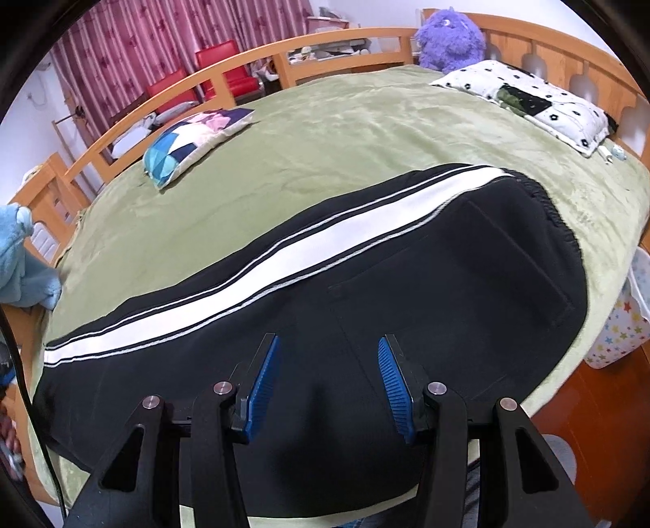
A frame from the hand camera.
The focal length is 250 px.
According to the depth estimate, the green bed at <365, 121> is 497mm from the camera.
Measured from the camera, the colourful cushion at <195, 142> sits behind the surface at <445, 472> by 489mm.
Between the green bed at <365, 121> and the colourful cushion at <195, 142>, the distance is 445mm.
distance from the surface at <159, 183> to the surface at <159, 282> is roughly 350mm
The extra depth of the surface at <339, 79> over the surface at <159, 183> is 326mm.
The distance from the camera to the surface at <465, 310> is 181mm.
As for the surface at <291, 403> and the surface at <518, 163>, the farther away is the surface at <518, 163>.
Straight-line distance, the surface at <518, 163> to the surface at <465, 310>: 351mm.
